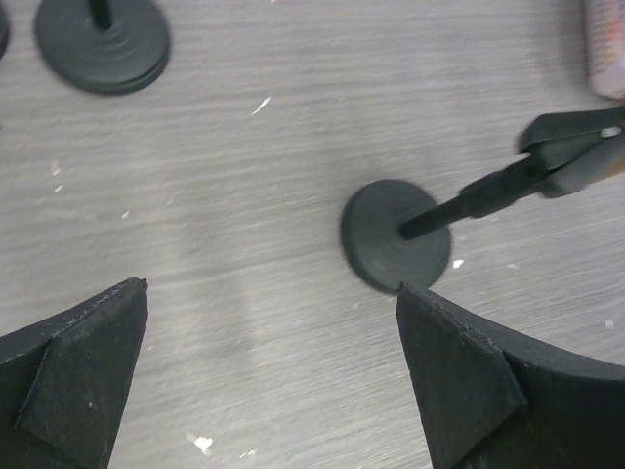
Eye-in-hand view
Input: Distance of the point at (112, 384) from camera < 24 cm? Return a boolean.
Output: true
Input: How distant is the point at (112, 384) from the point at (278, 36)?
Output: about 39 cm
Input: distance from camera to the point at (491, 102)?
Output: about 48 cm
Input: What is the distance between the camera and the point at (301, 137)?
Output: about 40 cm
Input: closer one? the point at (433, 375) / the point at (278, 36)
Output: the point at (433, 375)
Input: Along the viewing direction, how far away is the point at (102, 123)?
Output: about 34 cm
